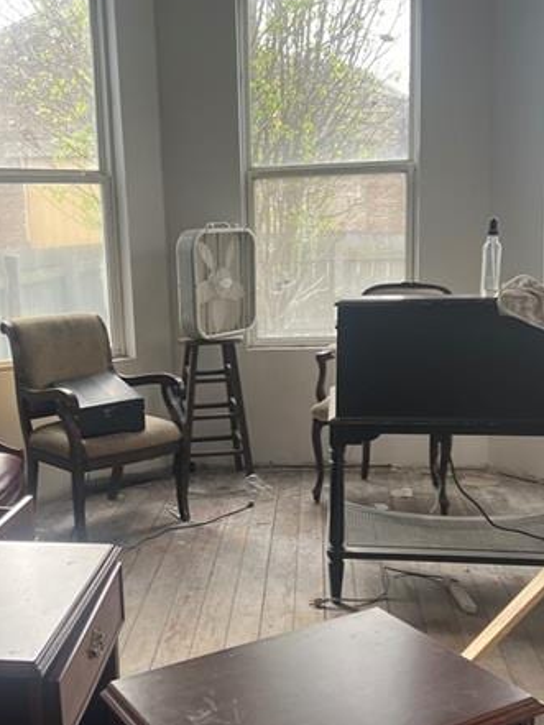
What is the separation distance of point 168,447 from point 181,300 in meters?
0.83

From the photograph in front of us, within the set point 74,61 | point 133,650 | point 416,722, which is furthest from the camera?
point 74,61

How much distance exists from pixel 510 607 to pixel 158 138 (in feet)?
9.48

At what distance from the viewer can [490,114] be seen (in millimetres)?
4303

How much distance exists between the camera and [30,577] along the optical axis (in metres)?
1.59

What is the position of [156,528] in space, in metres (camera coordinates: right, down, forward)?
(-0.50, 0.72, 3.60)

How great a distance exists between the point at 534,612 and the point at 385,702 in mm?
1719

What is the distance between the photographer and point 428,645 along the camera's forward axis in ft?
4.73

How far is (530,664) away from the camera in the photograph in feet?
8.02

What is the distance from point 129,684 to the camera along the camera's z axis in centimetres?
129

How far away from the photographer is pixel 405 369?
272 centimetres

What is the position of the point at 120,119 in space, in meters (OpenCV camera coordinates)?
(-0.74, -1.18, 4.16)

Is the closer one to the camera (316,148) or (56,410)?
(56,410)

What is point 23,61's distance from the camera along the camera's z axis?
3.92 meters

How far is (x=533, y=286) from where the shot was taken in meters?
2.61

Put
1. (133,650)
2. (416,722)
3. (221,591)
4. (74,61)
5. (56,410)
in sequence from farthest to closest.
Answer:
1. (74,61)
2. (56,410)
3. (221,591)
4. (133,650)
5. (416,722)

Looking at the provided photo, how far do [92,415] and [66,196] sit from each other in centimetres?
128

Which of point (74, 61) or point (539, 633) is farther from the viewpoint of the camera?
point (74, 61)

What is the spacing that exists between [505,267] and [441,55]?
1.07m

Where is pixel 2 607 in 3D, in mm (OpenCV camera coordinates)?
(-485, 441, 1462)

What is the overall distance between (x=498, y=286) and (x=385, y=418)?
639 millimetres

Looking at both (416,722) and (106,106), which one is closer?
(416,722)

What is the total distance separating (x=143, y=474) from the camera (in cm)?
435
